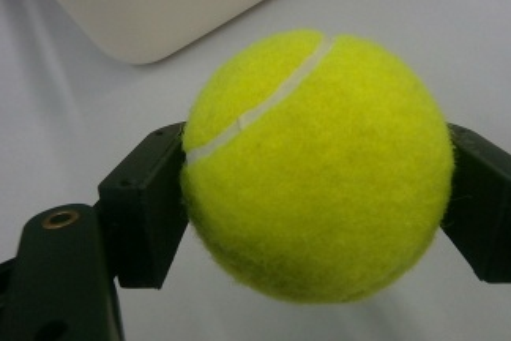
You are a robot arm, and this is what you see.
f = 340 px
Is the ball's width under 12 cm?
yes

Along the viewing direction, how far away is the ball? Reply in plain English.
In camera coordinates, the ball has a depth of 6.9 cm.

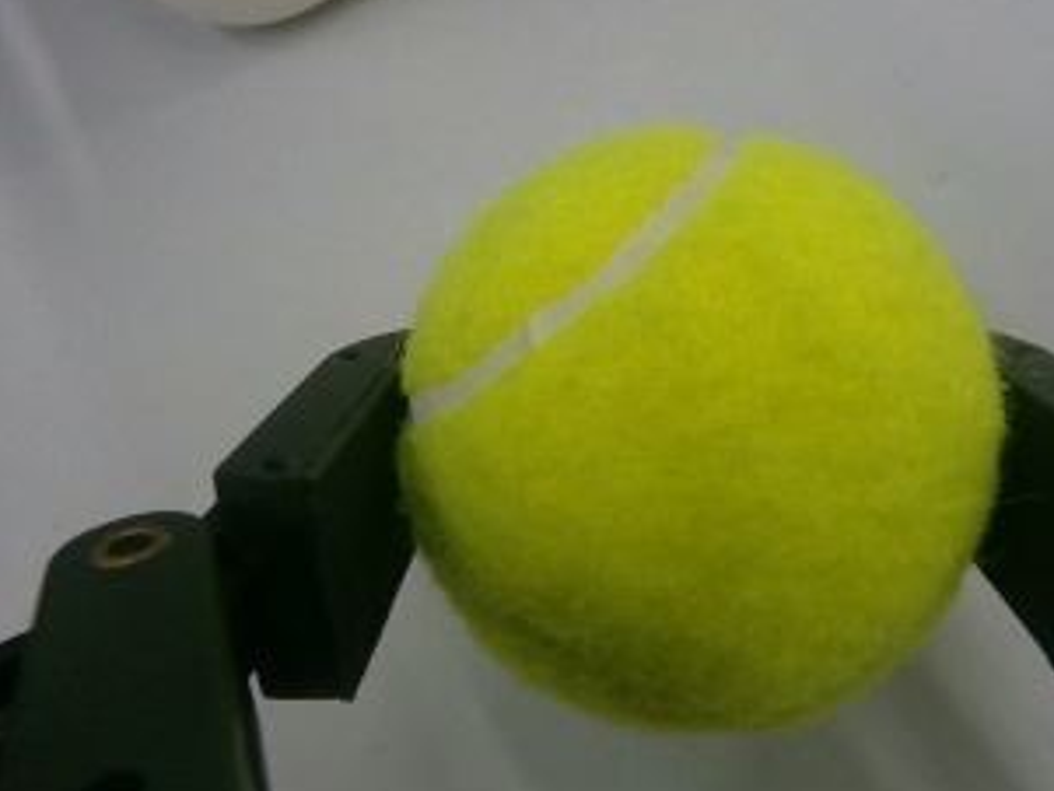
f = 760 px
Along the viewing direction, how far away is the ball? Reply in plain English.
In camera coordinates, the ball has a depth of 6.8 cm.

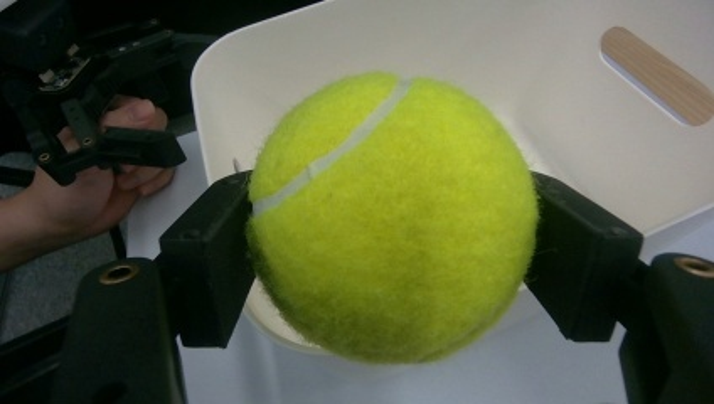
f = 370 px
Along the viewing direction, how far away is the ball? Reply in plain English.
In camera coordinates, the ball has a depth of 6.9 cm.

